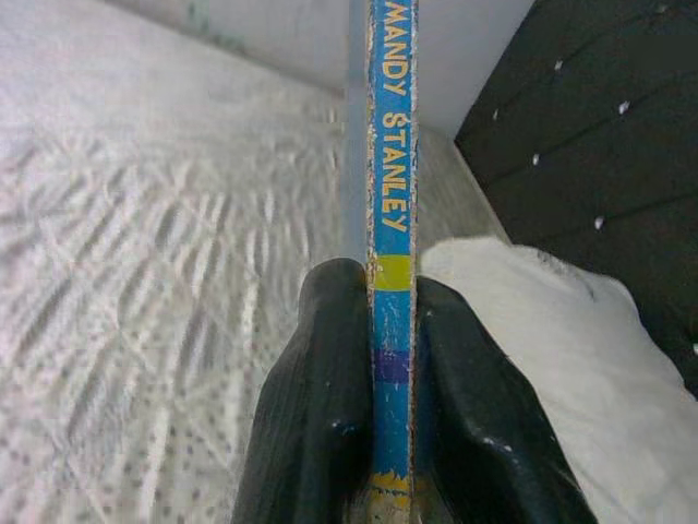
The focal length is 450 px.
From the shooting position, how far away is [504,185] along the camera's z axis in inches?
41.99

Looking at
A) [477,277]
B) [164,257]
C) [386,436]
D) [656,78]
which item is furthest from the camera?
[656,78]

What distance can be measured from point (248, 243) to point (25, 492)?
1.243ft

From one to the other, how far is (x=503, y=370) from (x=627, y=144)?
0.89 meters

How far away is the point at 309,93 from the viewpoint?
45.91 inches

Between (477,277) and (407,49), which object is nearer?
(407,49)

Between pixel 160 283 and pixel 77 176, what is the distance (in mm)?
216

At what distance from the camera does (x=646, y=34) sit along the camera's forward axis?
0.80 metres

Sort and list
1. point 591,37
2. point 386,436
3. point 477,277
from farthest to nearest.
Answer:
point 591,37
point 477,277
point 386,436

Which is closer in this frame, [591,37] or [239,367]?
[239,367]

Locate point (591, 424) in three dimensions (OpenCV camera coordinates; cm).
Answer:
(23.7, 15.9, 43.8)

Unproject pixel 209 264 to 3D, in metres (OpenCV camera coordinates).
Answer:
(-0.186, 0.002, 0.581)

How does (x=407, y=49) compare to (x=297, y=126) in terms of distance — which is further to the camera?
(x=297, y=126)

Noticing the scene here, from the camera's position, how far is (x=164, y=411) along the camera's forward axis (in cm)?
41.9

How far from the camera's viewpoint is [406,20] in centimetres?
8.3

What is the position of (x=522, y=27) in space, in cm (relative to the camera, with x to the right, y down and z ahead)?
(44.4, -61.3, 115.1)

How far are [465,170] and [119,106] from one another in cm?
83.2

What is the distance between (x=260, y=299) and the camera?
57.5 cm

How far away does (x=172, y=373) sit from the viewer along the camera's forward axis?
1.476ft

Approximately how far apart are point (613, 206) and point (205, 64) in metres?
0.92

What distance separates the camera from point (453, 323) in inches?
2.86

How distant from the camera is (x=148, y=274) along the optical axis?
1.734 feet

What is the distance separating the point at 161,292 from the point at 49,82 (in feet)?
1.58
